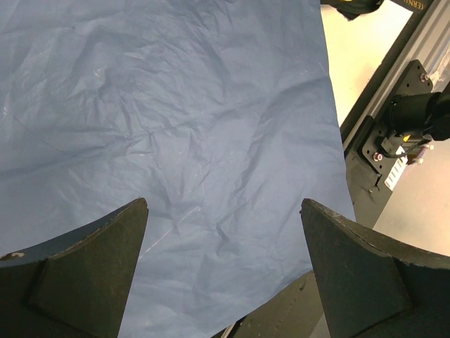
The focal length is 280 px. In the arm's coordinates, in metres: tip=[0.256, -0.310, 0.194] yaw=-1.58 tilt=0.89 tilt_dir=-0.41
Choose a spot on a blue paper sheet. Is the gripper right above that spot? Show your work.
Blue paper sheet: at (191, 105)
Where the gripper would land: (156, 176)
Error right in the image ≈ 0.041 m
Error up in the image ≈ 0.080 m
Image right, in the arm's axes = (cos(yaw), sin(yaw)) = (cos(-1.58), sin(-1.58)) = (-0.009, -1.000)
Image up, in the arm's axes = (-sin(yaw), cos(yaw)) = (1.000, -0.009)
Move = error right × image right + error up × image up = 0.041 × (-0.009, -1.000) + 0.080 × (1.000, -0.009) = (0.080, -0.042) m
New position = tip + move = (0.256, -0.310) + (0.080, -0.042) = (0.336, -0.352) m
Length of the move = √(0.080² + (-0.042)²) = 0.090 m
Lined up (within 0.02 m)? 0.090 ≥ 0.02, so no
